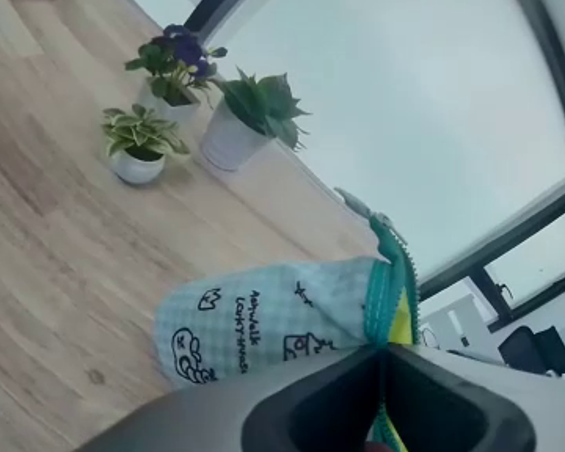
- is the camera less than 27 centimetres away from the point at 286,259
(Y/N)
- N
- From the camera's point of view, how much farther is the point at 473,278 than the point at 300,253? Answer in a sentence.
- The camera's distance to the point at 473,278 is greater than its distance to the point at 300,253 by 65.7 centimetres.
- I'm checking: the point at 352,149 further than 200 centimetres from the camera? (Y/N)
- N
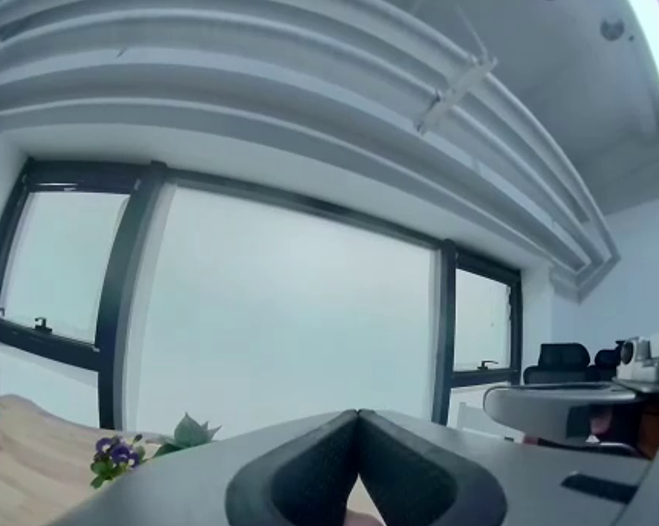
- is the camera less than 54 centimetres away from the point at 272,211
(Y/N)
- N
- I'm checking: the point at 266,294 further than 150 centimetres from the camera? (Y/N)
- N
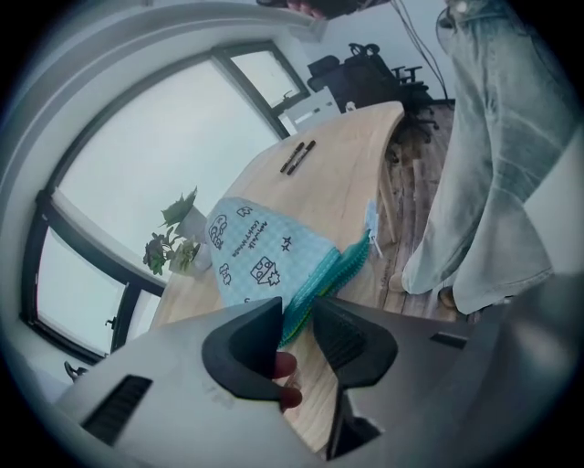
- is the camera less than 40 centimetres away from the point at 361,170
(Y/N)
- Y
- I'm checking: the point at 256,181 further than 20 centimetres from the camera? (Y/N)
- Y
